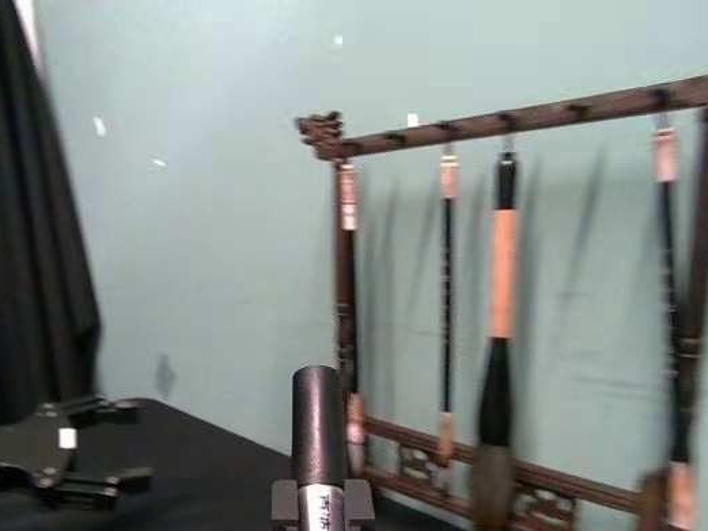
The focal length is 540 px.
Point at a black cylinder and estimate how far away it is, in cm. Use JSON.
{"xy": [318, 410], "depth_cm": 17.1}
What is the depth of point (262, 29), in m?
0.57
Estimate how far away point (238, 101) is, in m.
0.62
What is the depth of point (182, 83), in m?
0.69
